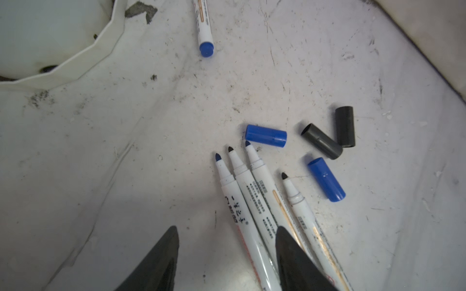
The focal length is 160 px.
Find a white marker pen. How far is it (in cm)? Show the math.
Position in the image: (267, 278)
Edge pixels: (237, 227), (253, 220)
Size in pixels = √((253 - 237)² + (227 - 220)²) = 17 px
True size ≈ 1.3 cm
Distance from the camera = focal length · true size / size in pixels = 160 · 1.3 / 17 = 12.2 cm
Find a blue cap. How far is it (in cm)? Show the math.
Position in the image: (261, 134)
Edge pixels: (245, 131), (286, 139)
Size in pixels = √((286 - 245)² + (139 - 131)²) = 42 px
True size ≈ 3.5 cm
Distance from the camera = focal length · true size / size in pixels = 160 · 3.5 / 42 = 13.3 cm
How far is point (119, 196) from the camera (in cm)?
13.3
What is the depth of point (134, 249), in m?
0.127
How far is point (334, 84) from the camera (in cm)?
16.7
